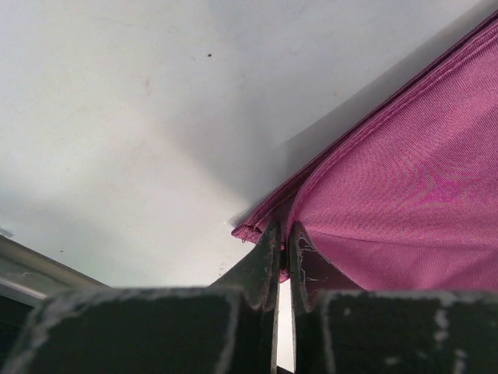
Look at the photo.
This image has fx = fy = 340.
Question: I want to know the distance between the gripper fingertips and the fabric at (460, 196). Report lengths in cm. No need to be exact.
Answer: 8

